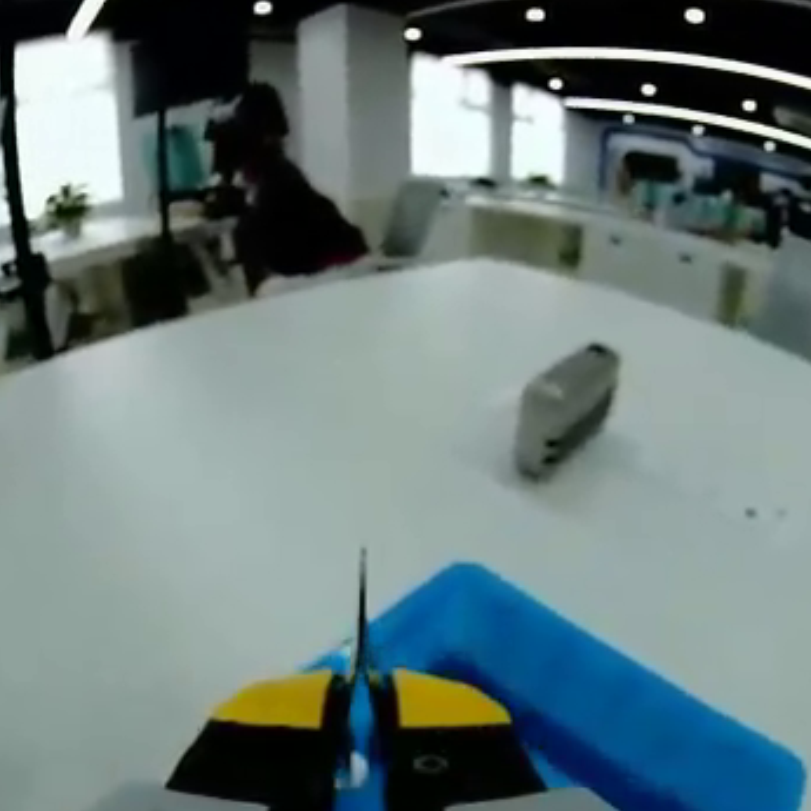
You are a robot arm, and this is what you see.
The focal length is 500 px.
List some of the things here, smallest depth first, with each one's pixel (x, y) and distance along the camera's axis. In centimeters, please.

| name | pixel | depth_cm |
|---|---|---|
| computer monitor | [191, 64] | 127.1 |
| office chair | [417, 203] | 188.9 |
| white desk | [600, 240] | 219.9 |
| green potted plant | [66, 210] | 234.5 |
| computer monitor | [736, 177] | 326.9 |
| computer monitor | [640, 165] | 378.0 |

